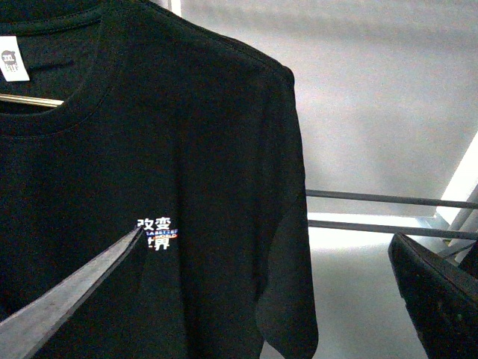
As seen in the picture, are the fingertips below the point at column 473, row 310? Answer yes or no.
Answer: No.
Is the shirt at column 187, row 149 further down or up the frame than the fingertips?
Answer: Up.
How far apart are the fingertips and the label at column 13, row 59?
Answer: About 26.0 cm.
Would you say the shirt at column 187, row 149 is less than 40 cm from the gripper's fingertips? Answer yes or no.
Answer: Yes.
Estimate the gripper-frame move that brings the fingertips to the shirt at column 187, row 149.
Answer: Left 5.4 cm, down 3.5 cm, forward 16.4 cm.
